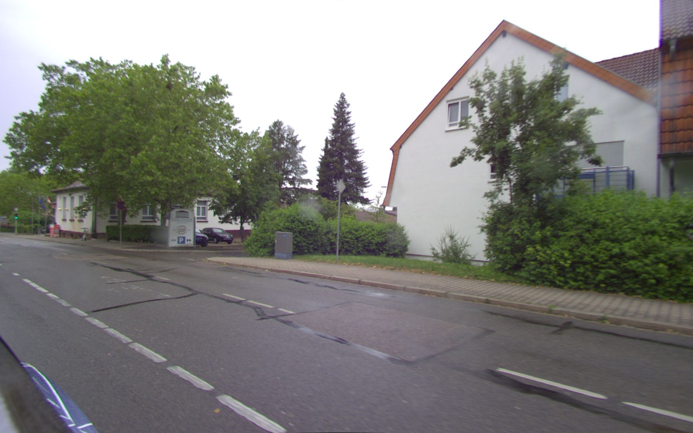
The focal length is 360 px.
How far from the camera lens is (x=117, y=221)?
31525 mm

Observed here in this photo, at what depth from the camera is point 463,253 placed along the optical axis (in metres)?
16.2

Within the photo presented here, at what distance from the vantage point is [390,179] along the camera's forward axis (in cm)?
2066

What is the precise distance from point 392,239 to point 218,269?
8.94 meters

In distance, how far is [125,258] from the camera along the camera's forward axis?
17.0 metres

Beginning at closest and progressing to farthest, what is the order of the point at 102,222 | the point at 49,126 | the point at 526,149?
the point at 526,149
the point at 49,126
the point at 102,222

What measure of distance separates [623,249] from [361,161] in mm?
40335

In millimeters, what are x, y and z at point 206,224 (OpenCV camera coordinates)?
(-16297, 1142, 43570)

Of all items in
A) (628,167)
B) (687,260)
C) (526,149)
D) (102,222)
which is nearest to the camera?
(687,260)

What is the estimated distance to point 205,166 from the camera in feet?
83.9

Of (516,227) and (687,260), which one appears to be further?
(516,227)

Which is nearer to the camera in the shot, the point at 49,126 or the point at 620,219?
the point at 620,219

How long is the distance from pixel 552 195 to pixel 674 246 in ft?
11.4

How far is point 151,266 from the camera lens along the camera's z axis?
13048 millimetres

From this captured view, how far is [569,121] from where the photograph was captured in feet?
29.5

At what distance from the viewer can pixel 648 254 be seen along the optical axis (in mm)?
7228

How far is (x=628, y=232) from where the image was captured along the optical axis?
749cm

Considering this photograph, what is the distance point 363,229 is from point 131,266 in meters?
10.2

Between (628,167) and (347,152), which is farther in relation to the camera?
(347,152)

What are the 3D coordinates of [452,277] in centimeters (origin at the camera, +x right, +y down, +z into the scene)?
(296, 161, 958)

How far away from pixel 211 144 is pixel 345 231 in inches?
635

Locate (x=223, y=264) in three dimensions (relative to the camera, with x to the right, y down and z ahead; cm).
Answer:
(-459, 189, 1413)

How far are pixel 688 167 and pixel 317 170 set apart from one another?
120ft
